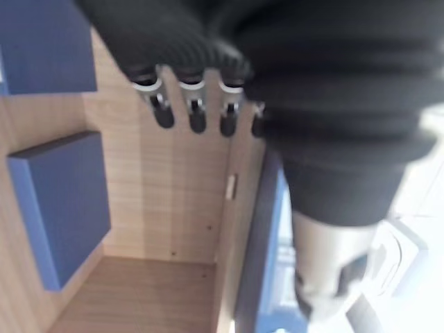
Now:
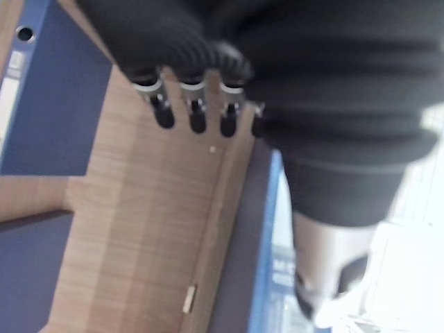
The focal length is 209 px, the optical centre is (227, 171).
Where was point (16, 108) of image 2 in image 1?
out of view
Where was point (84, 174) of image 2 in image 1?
[96, 90]
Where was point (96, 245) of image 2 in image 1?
[131, 161]
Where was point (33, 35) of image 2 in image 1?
out of view
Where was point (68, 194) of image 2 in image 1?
[89, 115]
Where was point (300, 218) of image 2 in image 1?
on the gripper
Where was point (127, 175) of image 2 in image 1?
hidden
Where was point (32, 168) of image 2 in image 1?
[39, 84]
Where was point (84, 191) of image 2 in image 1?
[102, 109]
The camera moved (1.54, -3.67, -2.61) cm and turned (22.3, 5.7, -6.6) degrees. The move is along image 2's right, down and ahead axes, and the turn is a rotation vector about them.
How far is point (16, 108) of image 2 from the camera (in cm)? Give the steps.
Same point in image 1: out of view, so can't triangulate
Estimated depth ≈ 31.3 cm
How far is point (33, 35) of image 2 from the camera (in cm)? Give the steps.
Same point in image 1: out of view, so can't triangulate
Estimated depth ≈ 31.4 cm
